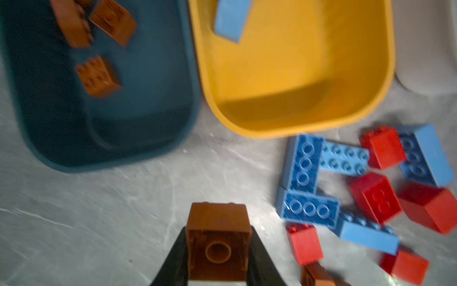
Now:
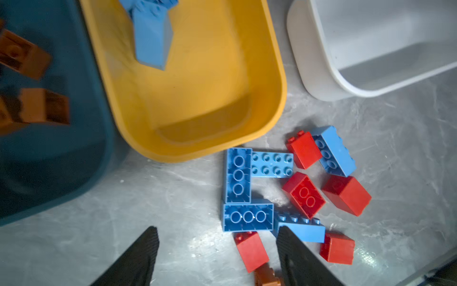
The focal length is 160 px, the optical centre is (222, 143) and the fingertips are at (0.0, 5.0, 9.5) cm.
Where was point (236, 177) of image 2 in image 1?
[303, 165]
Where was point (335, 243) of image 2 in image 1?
[404, 259]
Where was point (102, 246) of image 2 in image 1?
[162, 208]
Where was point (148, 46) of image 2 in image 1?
[230, 15]
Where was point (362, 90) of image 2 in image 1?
out of view
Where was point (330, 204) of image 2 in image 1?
[403, 215]
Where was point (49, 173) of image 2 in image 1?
[128, 133]
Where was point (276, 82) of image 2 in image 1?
[378, 68]
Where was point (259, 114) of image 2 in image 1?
[340, 100]
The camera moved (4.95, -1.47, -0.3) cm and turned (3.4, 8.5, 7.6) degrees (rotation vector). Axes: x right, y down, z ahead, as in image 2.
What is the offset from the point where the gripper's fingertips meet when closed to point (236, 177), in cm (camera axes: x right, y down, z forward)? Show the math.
Same point in image 1: (303, 165)
Lens distortion: small
With the camera's turn undone = (303, 165) rotated by (-3.4, -8.5, -7.6) degrees = (278, 164)
Parallax in x = 278 - 236 = 42 px
Pixels from centre = 278 - 222 = 56 px
Depth = (focal length · move right - pixels from centre · move ahead) / parallax = (160 · 4.95 - 56 · (-0.3)) / 42 = (792 - (-16.8)) / 42 = 808.8 / 42 = 19.3 cm
Right of the camera ≈ 1.7 cm
Down from the camera ≈ 3.8 cm
From the fingertips = (right, down, depth) - fingertips = (1.7, 3.8, 19.3) - (0.0, 5.0, 9.5) = (1.7, -1.2, 9.8) cm
If I closed now, would that point be between the fingertips? no
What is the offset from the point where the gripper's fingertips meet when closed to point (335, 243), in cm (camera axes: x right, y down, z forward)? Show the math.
Same point in image 1: (404, 259)
Lens distortion: small
With the camera's turn undone = (404, 259) rotated by (-3.4, -8.5, -7.6) degrees = (374, 234)
Parallax in x = 374 - 335 = 39 px
Pixels from centre = 374 - 222 = 152 px
Depth = (focal length · move right - pixels from centre · move ahead) / parallax = (160 · 4.95 - 152 · (-0.3)) / 39 = (792 - (-45.6)) / 39 = 837.6 / 39 = 21.5 cm
Right of the camera ≈ 15.3 cm
Down from the camera ≈ 12.7 cm
From the fingertips = (right, down, depth) - fingertips = (15.3, 12.7, 21.5) - (0.0, 5.0, 9.5) = (15.3, 7.7, 12.0) cm
If I closed now, would that point be between the fingertips? no
